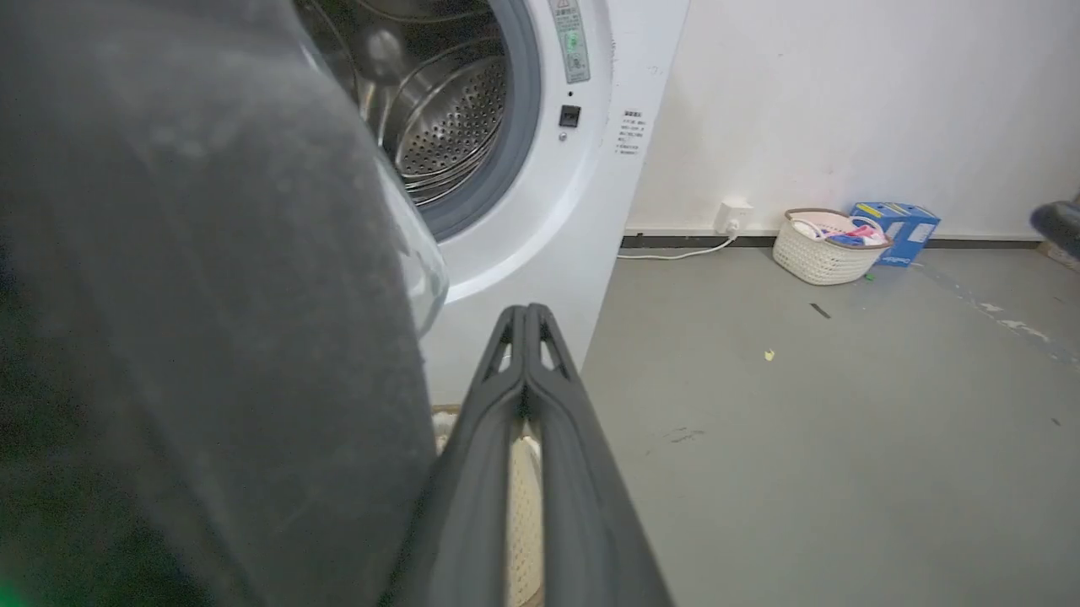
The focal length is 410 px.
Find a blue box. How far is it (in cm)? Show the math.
Location: (909, 222)
Edge pixels: (890, 264), (896, 203)
Apparent size = sqrt((896 - 890)^2 + (264 - 203)^2) = 61 px
Physical size ≈ 21.4 cm
Distance from the camera = focal length * physical size / apparent size = 410 * 21.4 / 61 = 143.8 cm
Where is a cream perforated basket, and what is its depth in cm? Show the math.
Location: (827, 262)
Edge pixels: (777, 237), (877, 259)
Apparent size = sqrt((877 - 777)^2 + (259 - 237)^2) = 102 px
Physical size ≈ 31.8 cm
Distance from the camera = focal length * physical size / apparent size = 410 * 31.8 / 102 = 127.8 cm
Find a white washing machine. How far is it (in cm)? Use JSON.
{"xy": [530, 199], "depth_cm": 49.0}
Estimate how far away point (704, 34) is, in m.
0.92
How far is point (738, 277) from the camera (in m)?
1.20
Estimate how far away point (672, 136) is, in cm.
106.4
